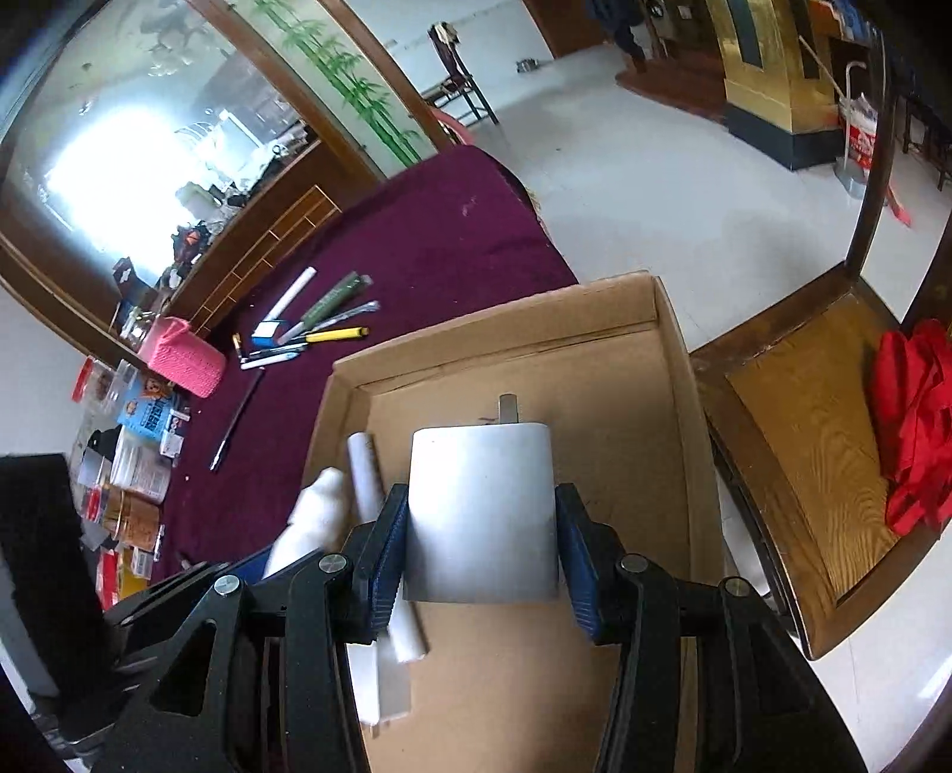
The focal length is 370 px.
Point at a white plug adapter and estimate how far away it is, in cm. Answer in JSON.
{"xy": [482, 511], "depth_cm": 10.2}
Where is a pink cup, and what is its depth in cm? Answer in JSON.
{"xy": [184, 357], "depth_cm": 39.1}
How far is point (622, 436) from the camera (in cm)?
15.2
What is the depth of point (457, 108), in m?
2.46
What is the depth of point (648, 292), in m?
0.14
